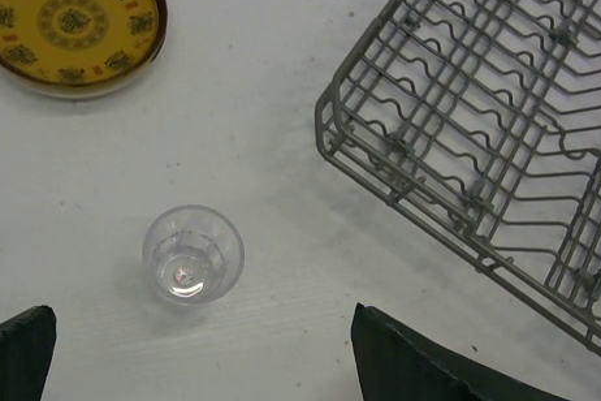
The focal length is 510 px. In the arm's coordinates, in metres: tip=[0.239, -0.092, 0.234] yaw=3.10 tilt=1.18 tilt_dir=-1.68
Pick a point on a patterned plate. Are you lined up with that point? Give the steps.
Patterned plate: pixel (72, 14)
Going straight down, the gripper lands at: (159, 397)
Gap right in the picture ≈ -0.084 m
Gap up in the picture ≈ 0.297 m
Picture right, in the arm's axes = (cos(yaw), sin(yaw)) = (cos(3.10), sin(3.10)) = (-0.999, 0.042)
Picture up, in the arm's axes = (-sin(yaw), cos(yaw)) = (-0.042, -0.999)
Move = gap right × picture right + gap up × picture up = -0.084 × (-0.999, 0.042) + 0.297 × (-0.042, -0.999) = (0.071, -0.300) m
Target = tip + move = (0.239, -0.092) + (0.071, -0.300) = (0.310, -0.392) m
Distance to move = √(0.071² + (-0.300)²) = 0.308 m
Lined up (within 0.02 m)? 0.308 ≥ 0.02, so no
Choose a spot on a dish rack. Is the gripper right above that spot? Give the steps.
Dish rack: pixel (476, 108)
Going straight down, the gripper lands at: (159, 397)
Gap right in the picture ≈ 0.280 m
Gap up in the picture ≈ 0.260 m
Picture right, in the arm's axes = (cos(yaw), sin(yaw)) = (cos(3.10), sin(3.10)) = (-0.999, 0.042)
Picture up, in the arm's axes = (-sin(yaw), cos(yaw)) = (-0.042, -0.999)
Move = gap right × picture right + gap up × picture up = 0.280 × (-0.999, 0.042) + 0.260 × (-0.042, -0.999) = (-0.291, -0.248) m
Target = tip + move = (0.239, -0.092) + (-0.291, -0.248) = (-0.052, -0.340) m
Distance to move = √((-0.291)² + (-0.248)²) = 0.382 m
Lined up (within 0.02 m)? 0.382 ≥ 0.02, so no
